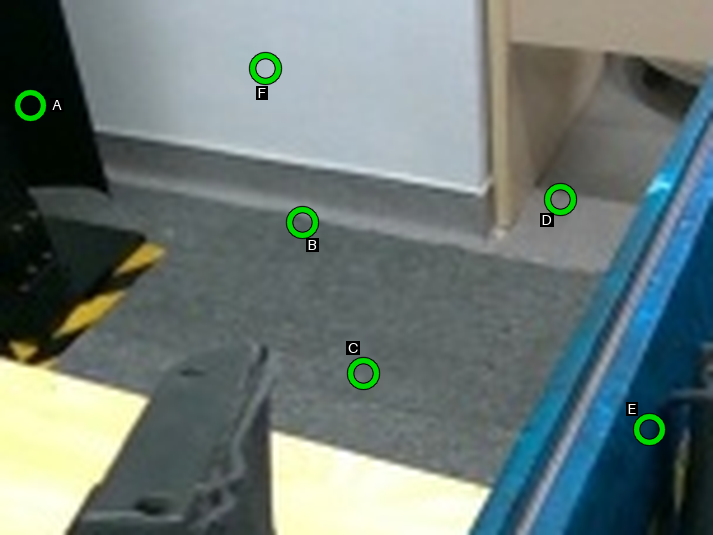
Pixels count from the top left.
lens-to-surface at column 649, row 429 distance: 0.3 ft
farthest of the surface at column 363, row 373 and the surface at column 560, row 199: the surface at column 560, row 199
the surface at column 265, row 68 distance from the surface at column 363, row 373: 1.8 ft
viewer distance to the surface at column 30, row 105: 5.1 ft
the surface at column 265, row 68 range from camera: 5.5 ft
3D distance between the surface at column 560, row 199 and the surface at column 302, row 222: 1.4 ft
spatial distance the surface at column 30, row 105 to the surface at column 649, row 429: 5.2 ft
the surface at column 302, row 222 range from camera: 5.7 ft
